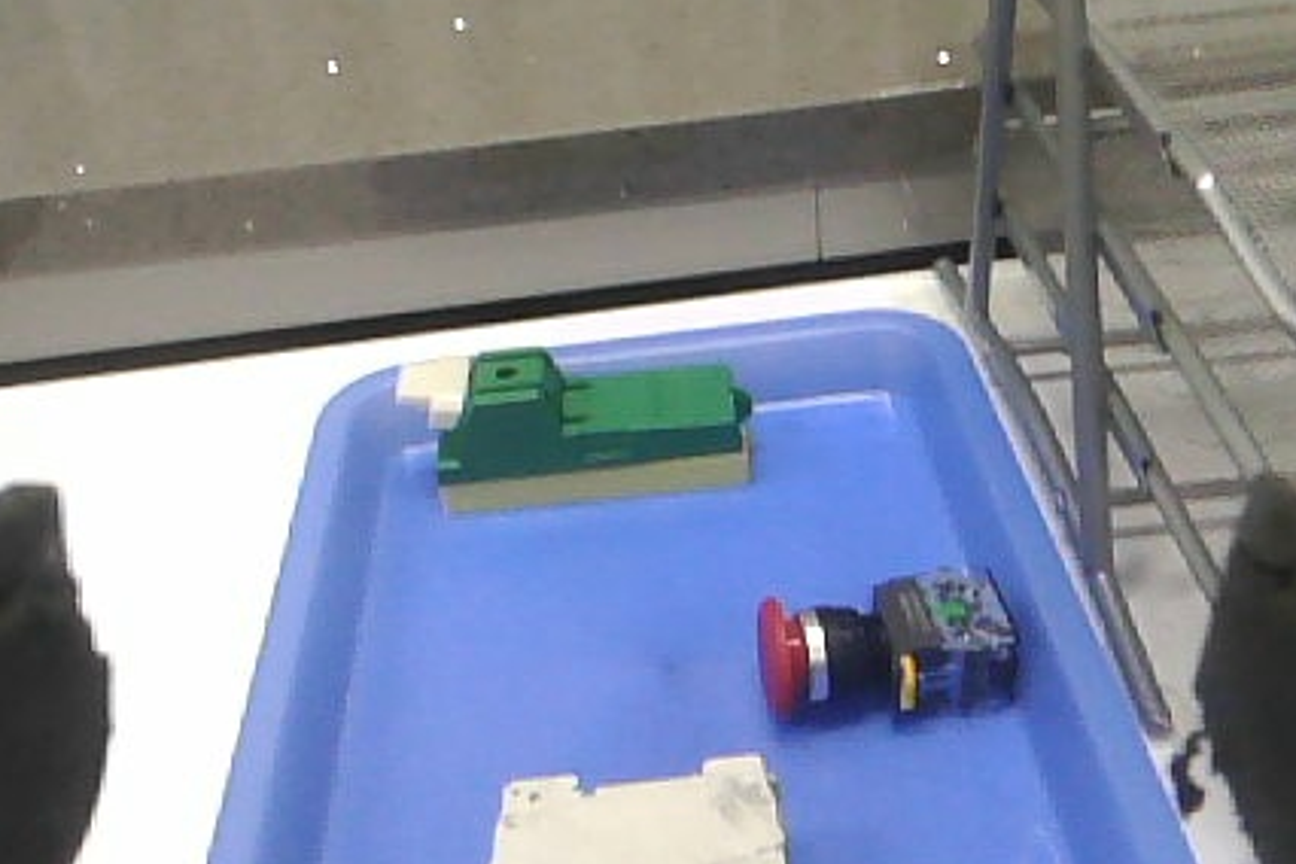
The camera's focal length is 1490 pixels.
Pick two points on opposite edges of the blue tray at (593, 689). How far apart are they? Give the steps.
Real size ≈ 26.3 cm
Endpoints: (255, 691), (1119, 686)
Apparent size = √((1119 − 255)² + (691 − 686)²) = 864 px
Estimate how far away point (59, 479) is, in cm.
62.2
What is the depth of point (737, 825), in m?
0.398
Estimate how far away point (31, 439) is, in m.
0.648
